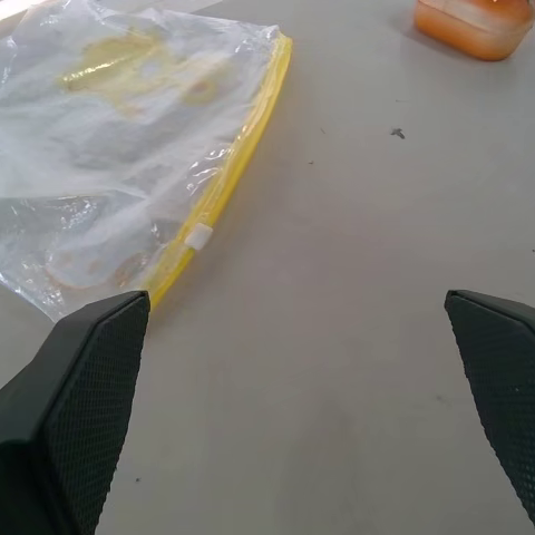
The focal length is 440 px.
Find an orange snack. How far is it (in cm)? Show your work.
Pixel: (486, 28)
Opposite edges: (419, 30), (528, 30)
Size in the image = 528 − 419 = 109 px
True size ≈ 6.3 cm
Distance = focal length × true size / size in the image = 440 × 6.3 / 109 = 25.4 cm
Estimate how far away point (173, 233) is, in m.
0.176
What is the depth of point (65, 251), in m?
0.167
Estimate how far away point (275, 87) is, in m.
0.240
